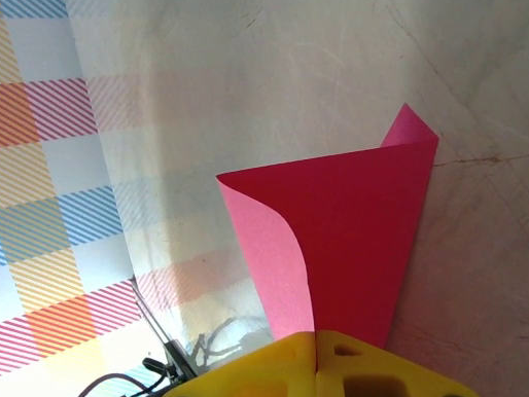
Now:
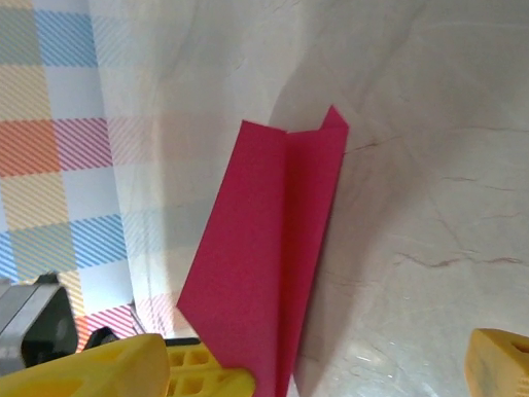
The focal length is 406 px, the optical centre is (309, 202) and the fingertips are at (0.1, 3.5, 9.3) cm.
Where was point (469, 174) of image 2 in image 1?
out of view
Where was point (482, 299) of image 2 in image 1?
out of view
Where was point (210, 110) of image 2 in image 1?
[211, 72]
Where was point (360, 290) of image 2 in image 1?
[448, 353]
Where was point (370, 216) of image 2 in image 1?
[476, 261]
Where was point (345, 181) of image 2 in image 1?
[434, 205]
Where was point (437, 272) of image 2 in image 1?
out of view
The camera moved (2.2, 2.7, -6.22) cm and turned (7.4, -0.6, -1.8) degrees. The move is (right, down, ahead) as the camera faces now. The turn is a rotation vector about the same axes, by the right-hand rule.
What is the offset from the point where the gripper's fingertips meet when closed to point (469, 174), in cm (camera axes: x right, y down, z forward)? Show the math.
In image 1: out of view, so can't triangulate
Estimated depth ≈ 13.1 cm
Right of the camera = (x - centre x) · depth / focal length = (469 - 309) · 13.1 / 406 = 5.2 cm
Down from the camera = (y - centre y) · depth / focal length = (174 - 202) · 13.1 / 406 = -0.9 cm
From the fingertips = (right, down, depth) - fingertips = (5.2, -0.9, 13.1) - (0.1, 3.5, 9.3) = (5.1, -4.4, 3.8) cm
If I closed now, would that point be between the fingertips? no
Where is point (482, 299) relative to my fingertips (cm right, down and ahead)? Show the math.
In image 1: out of view, so can't triangulate
Estimated depth ≈ 13.4 cm
Right of the camera = (x - centre x) · depth / focal length = (482 - 309) · 13.4 / 406 = 5.7 cm
Down from the camera = (y - centre y) · depth / focal length = (299 - 202) · 13.4 / 406 = 3.2 cm
From the fingertips = (right, down, depth) - fingertips = (5.7, 3.2, 13.4) - (0.1, 3.5, 9.3) = (5.6, -0.3, 4.1) cm
If I closed now, would that point be between the fingertips? no
